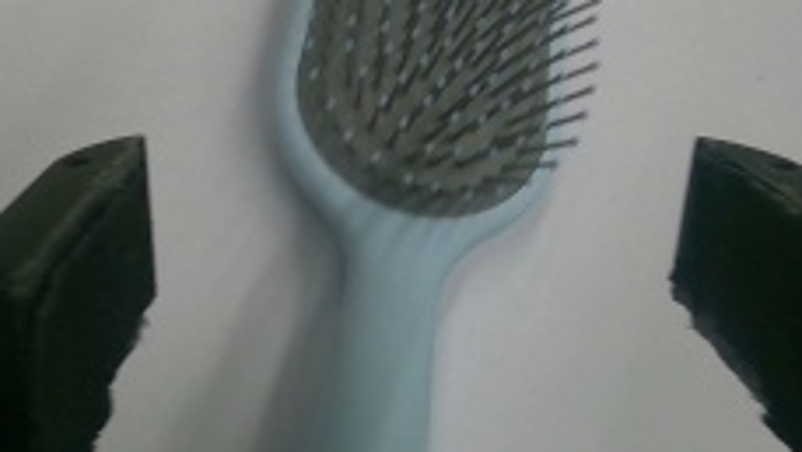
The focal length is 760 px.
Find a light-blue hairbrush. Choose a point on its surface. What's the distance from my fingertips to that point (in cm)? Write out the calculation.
Where the fingertips would meet: pixel (419, 180), depth ≈ 11.2 cm
Light-blue hairbrush: pixel (436, 75), depth ≈ 17.5 cm
Ahead = object depth - fingertip depth = 17.5 - 11.2 = 6.3 cm
Right of the fingertips ≈ 1.0 cm
Down from the fingertips ≈ -2.0 cm
Total distance = √(ahead² + right² + down²) = √(6.3² + 1.0² + (-2.0)²) = 6.7 cm
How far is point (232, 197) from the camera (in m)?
0.18
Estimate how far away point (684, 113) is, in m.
0.21
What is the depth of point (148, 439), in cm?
15.3
